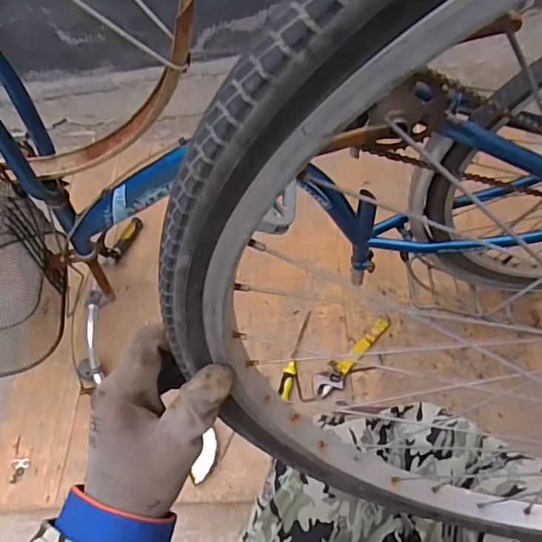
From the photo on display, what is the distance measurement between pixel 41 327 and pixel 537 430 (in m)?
1.06

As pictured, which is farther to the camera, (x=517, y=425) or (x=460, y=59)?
(x=460, y=59)

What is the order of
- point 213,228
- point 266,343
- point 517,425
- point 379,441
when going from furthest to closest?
point 266,343 > point 517,425 > point 379,441 > point 213,228

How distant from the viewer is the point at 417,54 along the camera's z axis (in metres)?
0.15

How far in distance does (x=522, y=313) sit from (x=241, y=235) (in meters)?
1.03

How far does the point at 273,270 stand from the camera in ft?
4.11

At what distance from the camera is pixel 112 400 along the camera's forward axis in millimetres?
316

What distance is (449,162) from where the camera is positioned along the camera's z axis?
0.73m

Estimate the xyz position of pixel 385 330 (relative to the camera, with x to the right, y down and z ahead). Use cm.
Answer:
(25.1, 13.1, 112.1)

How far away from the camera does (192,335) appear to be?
29.7 cm

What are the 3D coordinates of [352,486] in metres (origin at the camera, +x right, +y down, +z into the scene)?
(0.075, 0.198, 0.469)

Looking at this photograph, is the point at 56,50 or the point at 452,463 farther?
the point at 56,50

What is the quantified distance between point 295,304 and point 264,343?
116 mm

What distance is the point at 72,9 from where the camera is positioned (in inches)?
58.06

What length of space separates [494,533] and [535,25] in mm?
1651

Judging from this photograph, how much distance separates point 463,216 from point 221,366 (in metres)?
1.10

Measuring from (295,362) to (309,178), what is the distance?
1.476 ft

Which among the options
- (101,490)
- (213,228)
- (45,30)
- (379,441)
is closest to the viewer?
(213,228)

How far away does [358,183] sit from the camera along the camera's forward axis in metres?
1.39

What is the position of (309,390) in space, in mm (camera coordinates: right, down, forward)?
(81, 250, 1068)

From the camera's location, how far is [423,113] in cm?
63.6

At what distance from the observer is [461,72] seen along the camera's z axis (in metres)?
1.56

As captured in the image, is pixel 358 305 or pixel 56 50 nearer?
pixel 358 305
